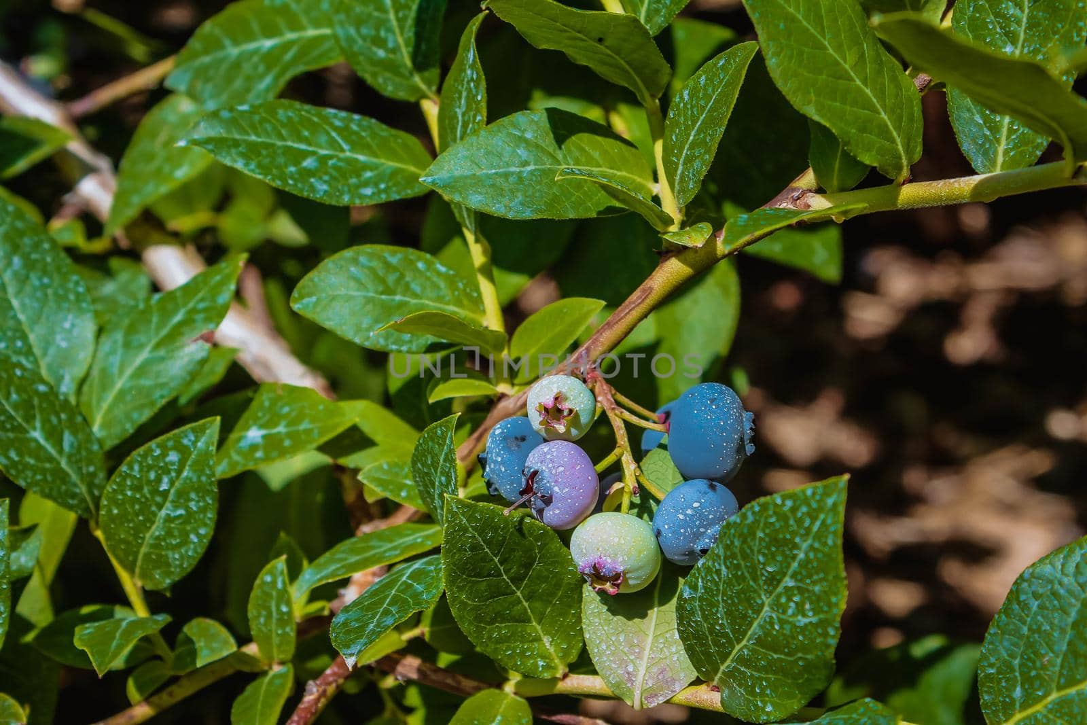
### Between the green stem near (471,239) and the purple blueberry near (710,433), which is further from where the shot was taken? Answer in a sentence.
The green stem is farther.

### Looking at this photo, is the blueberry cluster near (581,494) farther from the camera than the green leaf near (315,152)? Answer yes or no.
No.

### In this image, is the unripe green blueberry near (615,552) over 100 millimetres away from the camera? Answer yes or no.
Yes.

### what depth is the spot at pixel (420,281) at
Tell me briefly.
About 212 millimetres from the camera.

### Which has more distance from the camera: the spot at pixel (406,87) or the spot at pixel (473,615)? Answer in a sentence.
The spot at pixel (406,87) sits farther back.

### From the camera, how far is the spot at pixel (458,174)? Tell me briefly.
188 millimetres, roughly.

